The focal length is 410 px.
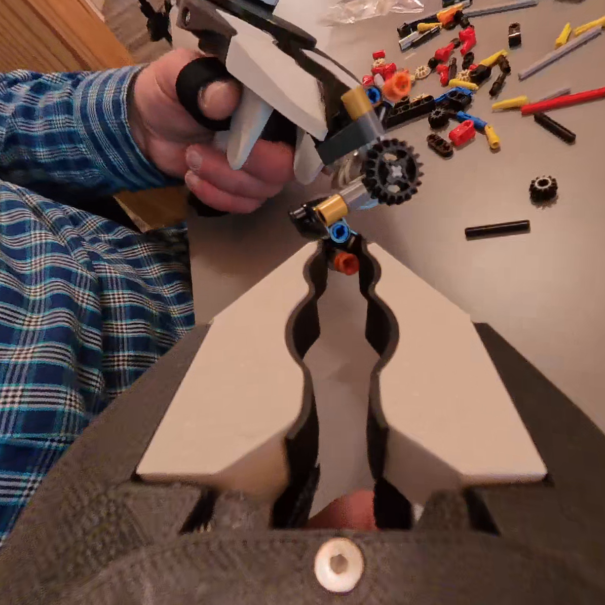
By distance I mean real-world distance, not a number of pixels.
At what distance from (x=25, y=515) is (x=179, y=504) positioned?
0.022 metres

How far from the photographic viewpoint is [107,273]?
270 mm

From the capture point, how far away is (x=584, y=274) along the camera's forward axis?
169 millimetres

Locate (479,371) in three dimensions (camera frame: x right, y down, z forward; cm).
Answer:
(3.6, 1.4, 7.9)

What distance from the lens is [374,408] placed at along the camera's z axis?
0.244ft

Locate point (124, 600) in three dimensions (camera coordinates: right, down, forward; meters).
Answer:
(-0.019, 0.033, 0.050)

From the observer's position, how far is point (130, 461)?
6.9cm

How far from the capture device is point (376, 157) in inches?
5.24

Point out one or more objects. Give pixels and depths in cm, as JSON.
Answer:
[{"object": "table", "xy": [542, 323], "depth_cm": 16.8}, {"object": "black gear", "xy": [392, 171], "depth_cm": 13.3}]

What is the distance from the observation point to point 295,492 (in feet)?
0.607

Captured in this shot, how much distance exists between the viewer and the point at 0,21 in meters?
0.606

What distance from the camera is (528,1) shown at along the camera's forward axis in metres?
0.271
